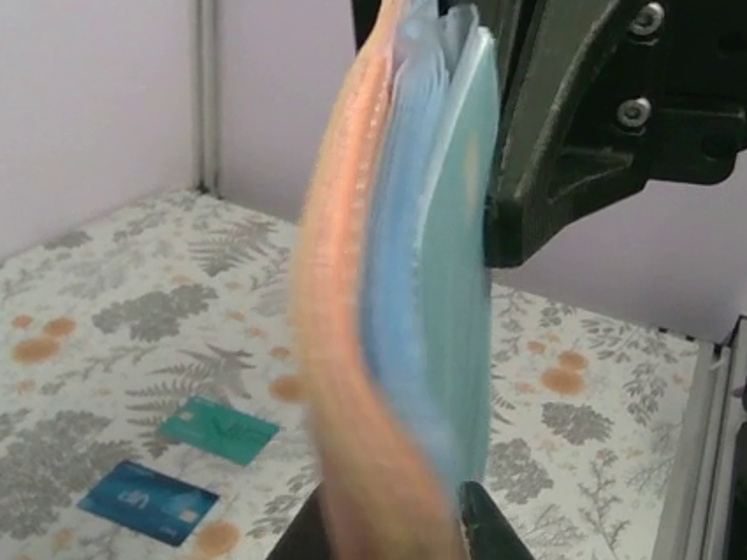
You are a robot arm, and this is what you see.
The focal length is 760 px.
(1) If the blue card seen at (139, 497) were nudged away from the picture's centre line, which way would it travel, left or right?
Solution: left
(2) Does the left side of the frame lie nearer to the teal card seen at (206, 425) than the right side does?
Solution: yes
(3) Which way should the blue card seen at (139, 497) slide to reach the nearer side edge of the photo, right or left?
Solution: left
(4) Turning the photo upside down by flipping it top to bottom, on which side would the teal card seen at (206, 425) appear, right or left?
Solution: left
